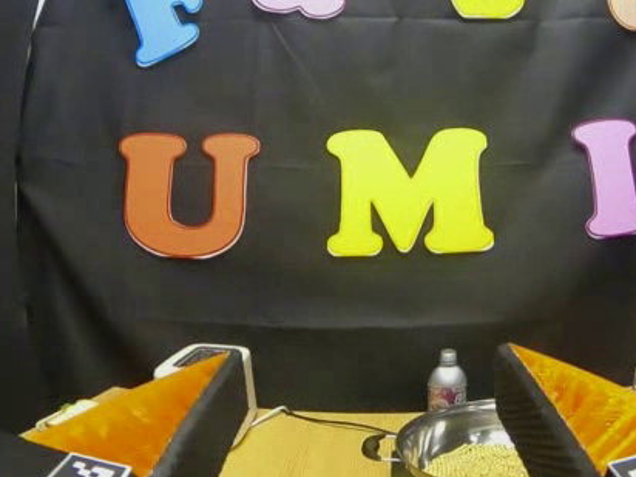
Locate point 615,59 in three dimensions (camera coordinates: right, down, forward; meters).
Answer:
(0.684, -0.444, 0.914)

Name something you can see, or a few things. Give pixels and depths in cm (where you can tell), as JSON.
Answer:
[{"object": "white toaster", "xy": [210, 357]}, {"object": "pot", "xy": [460, 470]}, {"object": "small bottle", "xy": [445, 382], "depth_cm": 70.1}]

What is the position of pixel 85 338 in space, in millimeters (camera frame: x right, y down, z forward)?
(-511, 271, 994)

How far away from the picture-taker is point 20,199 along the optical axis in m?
0.971

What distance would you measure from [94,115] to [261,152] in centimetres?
40.5

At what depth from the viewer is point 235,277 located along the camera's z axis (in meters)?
1.011

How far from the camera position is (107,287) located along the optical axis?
1.000m

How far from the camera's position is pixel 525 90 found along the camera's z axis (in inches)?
38.10

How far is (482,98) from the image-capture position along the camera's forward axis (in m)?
0.983

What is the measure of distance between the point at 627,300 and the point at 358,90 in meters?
0.770

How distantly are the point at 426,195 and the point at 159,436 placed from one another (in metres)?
0.935

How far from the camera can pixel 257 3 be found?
1.004 metres

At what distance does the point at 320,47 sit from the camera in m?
0.997

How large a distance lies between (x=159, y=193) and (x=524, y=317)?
0.814 meters

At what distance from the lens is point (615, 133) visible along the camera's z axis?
35.56 inches

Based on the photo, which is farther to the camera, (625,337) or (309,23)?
(309,23)
